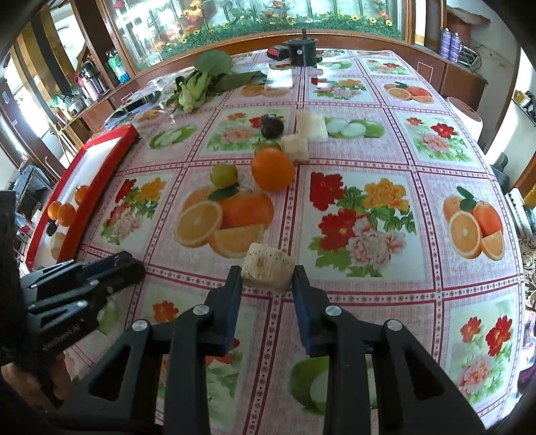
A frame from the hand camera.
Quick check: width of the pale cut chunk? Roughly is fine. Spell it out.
three centimetres

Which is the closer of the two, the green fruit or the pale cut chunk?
the pale cut chunk

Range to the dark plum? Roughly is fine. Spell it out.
twenty centimetres

